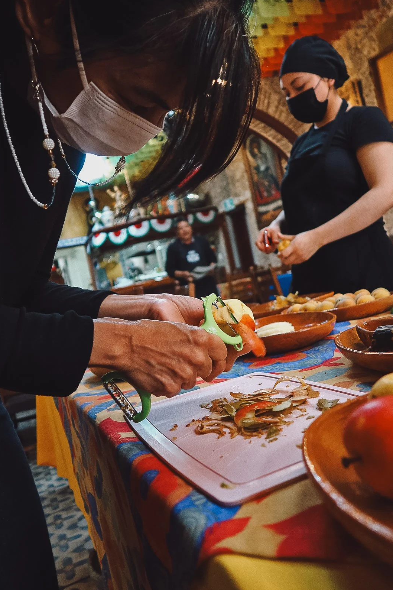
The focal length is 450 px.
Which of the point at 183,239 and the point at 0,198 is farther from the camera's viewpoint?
the point at 183,239

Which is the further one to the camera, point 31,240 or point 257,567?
point 31,240

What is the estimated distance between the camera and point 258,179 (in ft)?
37.1

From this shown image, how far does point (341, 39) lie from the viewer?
7278 millimetres

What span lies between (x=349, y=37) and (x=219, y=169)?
7593 mm

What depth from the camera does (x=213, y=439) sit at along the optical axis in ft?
2.29

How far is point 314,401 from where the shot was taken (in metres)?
0.77

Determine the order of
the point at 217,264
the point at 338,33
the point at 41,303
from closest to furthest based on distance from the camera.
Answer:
the point at 41,303 → the point at 338,33 → the point at 217,264

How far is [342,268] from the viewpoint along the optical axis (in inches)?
83.2

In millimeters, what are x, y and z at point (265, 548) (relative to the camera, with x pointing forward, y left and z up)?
(412, -64, -232)

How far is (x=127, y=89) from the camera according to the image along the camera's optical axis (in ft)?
2.90

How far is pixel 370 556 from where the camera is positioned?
0.39m

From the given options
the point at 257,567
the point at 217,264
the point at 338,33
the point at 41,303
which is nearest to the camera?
the point at 257,567

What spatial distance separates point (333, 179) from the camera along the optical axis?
6.89ft

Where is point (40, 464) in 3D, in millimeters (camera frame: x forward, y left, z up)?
(2399, 824, -897)

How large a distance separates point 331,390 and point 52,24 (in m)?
0.79

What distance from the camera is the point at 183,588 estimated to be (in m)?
0.47

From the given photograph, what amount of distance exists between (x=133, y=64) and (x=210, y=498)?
722 millimetres

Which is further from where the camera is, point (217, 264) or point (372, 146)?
point (217, 264)

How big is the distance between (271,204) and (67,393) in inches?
437

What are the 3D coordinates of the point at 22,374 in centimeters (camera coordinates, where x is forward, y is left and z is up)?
(69, 27, -12)

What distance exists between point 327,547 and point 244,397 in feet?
1.51

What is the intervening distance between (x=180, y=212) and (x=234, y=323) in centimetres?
1335
